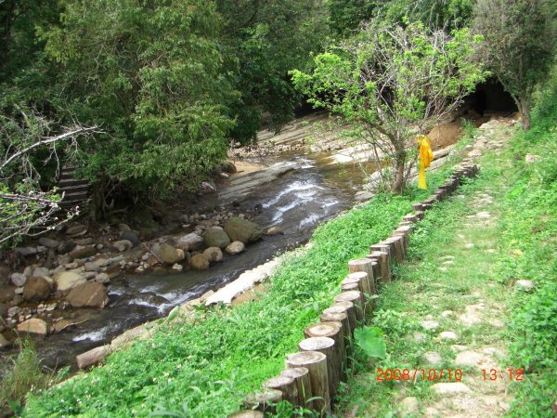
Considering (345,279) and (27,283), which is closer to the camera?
(345,279)

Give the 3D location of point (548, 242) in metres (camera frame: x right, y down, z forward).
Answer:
(3.15, 0.40, 5.42)

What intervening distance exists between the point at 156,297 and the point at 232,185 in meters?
10.4

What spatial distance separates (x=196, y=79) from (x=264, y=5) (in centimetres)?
630

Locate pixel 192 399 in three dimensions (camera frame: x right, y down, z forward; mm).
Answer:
(-650, 1445, 3520)

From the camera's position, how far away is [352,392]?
3.70 metres

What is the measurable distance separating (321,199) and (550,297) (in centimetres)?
1286

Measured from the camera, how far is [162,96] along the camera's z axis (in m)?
11.2

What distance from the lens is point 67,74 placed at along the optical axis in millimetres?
11281

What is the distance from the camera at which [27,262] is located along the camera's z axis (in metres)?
11.9

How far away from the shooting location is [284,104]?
702 inches

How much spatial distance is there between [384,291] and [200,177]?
8679 mm

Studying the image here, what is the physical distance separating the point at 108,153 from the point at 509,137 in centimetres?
1294

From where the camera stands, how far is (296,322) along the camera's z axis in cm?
477

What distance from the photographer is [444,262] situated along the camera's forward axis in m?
6.11

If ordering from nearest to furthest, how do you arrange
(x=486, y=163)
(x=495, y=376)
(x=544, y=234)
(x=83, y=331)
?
(x=495, y=376)
(x=544, y=234)
(x=83, y=331)
(x=486, y=163)

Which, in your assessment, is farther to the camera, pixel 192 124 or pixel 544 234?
pixel 192 124

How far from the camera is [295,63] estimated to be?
16.6 metres

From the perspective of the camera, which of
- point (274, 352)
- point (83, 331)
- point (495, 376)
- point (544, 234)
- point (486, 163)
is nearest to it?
point (495, 376)

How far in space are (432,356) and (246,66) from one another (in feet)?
45.5

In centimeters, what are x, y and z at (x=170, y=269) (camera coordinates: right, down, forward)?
(-272, 153, 1167)

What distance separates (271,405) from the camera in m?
3.07

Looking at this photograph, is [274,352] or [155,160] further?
[155,160]
